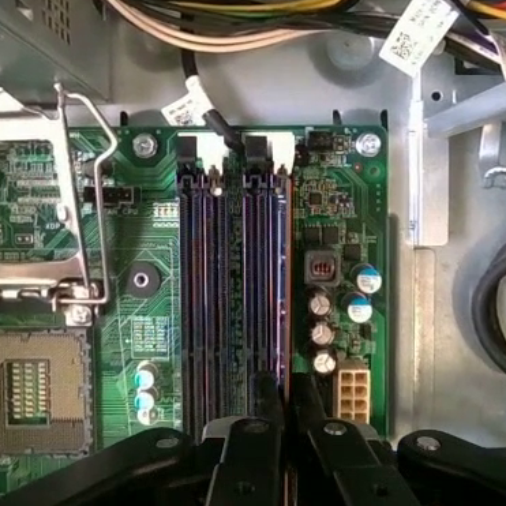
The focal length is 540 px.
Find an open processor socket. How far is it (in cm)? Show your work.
Position in the image: (27, 388)
Endpoints: (29, 333), (29, 452)
Size in the image = 452 - 333 = 119 px
Actual size ≈ 4.0 cm
Distance = focal length · actual size / size in the image = 540 · 4.0 / 119 = 18.2 cm
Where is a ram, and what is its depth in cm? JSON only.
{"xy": [283, 284], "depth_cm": 16.4}
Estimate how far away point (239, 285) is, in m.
0.171
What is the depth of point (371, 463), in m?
0.102
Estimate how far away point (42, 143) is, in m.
0.175
